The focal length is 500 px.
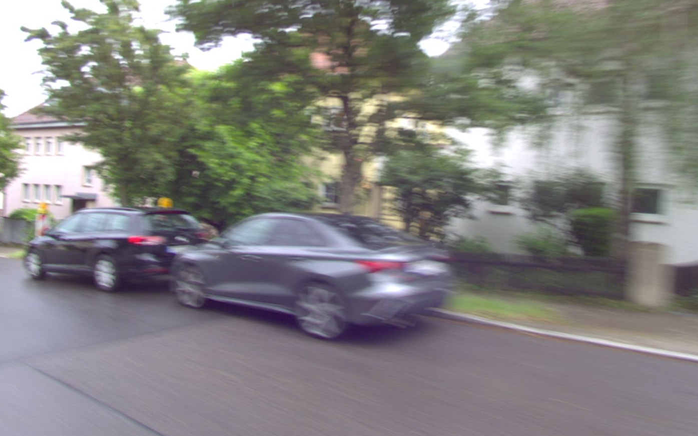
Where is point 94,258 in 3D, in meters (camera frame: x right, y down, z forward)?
(-4.56, 0.71, 8.80)

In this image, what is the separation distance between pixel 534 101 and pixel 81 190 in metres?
28.2

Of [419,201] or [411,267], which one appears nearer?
[411,267]

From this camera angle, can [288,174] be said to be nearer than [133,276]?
No

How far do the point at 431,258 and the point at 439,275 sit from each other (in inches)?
9.2

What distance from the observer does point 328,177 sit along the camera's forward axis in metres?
20.9

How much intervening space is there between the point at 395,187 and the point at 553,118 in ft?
23.2

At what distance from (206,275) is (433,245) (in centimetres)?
324

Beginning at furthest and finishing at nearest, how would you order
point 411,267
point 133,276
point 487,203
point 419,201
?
point 487,203 → point 419,201 → point 133,276 → point 411,267

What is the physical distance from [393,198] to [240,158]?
5.47 metres

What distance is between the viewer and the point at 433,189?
13.6m

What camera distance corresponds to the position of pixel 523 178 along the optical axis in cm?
1630

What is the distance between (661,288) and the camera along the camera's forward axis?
901 cm

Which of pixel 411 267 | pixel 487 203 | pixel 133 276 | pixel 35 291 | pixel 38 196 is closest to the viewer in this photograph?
pixel 411 267

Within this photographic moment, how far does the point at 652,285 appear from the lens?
910cm

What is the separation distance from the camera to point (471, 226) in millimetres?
17551

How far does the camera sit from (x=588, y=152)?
1497cm

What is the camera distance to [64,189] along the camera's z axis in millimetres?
29922

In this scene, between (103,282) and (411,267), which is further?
(103,282)

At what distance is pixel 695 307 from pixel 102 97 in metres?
14.6

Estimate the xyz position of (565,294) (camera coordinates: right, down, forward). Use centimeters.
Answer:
(429, 147, 1014)

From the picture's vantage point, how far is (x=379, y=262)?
17.3 ft

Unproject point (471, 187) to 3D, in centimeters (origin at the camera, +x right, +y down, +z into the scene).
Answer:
(348, -83, 1433)
